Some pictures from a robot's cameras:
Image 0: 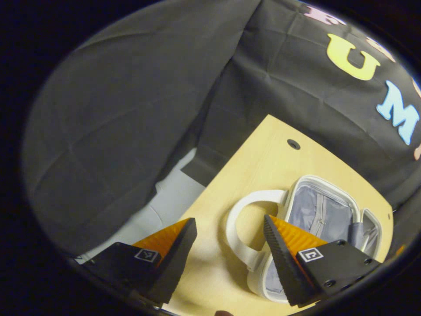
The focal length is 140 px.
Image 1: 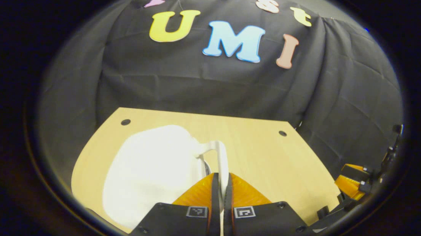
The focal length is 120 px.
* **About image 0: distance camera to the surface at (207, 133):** 123.8 centimetres
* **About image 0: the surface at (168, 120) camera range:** 74.4 centimetres
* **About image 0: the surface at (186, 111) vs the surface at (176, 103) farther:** The surface at (186, 111)
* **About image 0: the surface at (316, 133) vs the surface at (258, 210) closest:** The surface at (258, 210)
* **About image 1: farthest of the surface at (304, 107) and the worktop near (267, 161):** The surface at (304, 107)
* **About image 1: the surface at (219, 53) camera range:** 77.2 centimetres
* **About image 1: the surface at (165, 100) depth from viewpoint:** 94.9 centimetres
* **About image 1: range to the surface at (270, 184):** 36.6 centimetres
